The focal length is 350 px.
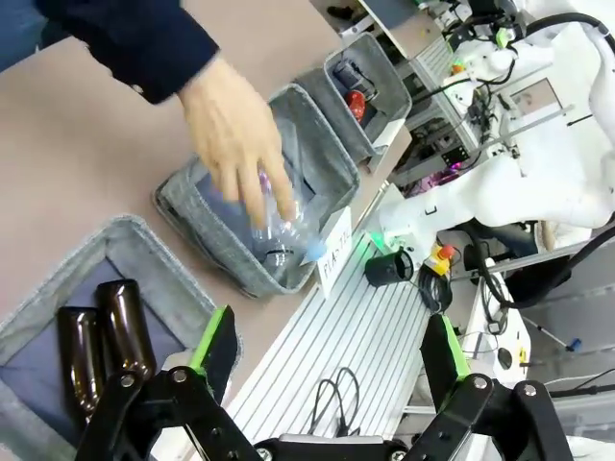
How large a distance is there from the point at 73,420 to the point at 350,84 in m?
0.853

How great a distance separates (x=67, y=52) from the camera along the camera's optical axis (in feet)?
1.427

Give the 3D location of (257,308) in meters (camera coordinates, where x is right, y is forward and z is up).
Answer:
(-0.066, 0.530, -0.110)

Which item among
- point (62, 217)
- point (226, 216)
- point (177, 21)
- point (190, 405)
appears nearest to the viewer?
point (190, 405)

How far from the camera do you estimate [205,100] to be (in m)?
0.311

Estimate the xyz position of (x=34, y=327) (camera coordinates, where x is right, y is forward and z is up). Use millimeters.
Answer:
(-292, 296, -98)

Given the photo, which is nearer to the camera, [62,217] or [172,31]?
[172,31]

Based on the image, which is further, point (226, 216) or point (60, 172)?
point (226, 216)

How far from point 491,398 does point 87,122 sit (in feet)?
1.837

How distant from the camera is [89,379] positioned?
0.991 feet

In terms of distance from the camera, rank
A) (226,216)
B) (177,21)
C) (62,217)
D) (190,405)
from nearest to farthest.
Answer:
(190,405) → (177,21) → (62,217) → (226,216)

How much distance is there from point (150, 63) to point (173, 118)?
30.4 cm

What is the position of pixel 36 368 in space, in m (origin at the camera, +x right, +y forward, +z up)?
(-0.289, 0.285, -0.143)

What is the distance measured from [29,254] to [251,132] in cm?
29.7

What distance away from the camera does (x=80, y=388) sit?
0.294 meters

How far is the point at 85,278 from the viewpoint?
36.2 cm

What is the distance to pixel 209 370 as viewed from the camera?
11.1cm

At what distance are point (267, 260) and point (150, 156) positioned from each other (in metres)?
0.249

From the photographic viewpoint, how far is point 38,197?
0.353 meters

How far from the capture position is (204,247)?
18.17 inches

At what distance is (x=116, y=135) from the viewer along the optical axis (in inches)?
18.42

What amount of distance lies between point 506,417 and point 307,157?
63.9 cm
